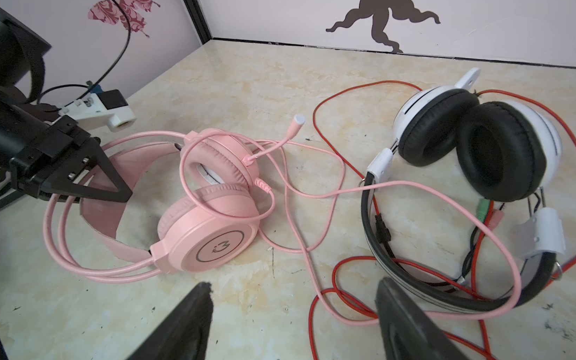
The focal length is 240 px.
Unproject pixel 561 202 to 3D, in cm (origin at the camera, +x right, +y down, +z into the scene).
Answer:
(30.2, 2.2, 25.6)

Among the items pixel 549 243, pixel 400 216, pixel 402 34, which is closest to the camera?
pixel 549 243

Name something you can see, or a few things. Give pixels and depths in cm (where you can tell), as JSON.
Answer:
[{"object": "white headset", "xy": [476, 140], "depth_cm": 26.4}, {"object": "pink cable", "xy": [424, 186]}, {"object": "orange-red cable", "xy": [377, 83]}]

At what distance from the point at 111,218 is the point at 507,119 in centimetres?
44.1

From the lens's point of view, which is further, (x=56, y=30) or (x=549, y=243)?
(x=56, y=30)

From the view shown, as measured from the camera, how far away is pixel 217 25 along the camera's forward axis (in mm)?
750

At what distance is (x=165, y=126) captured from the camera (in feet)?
1.656

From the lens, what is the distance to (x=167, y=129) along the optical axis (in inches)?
19.51

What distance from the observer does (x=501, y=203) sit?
10.55 inches

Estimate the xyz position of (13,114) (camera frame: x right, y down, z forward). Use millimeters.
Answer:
(-278, -63, 240)

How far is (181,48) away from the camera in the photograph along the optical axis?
756 mm

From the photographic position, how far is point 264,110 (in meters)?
0.466

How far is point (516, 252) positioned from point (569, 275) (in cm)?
3.8

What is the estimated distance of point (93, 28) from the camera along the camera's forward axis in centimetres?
57.0

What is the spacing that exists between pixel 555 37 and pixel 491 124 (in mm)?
361

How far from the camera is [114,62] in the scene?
0.619 m

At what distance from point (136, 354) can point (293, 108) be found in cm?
42.6

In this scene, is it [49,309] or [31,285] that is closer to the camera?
[49,309]
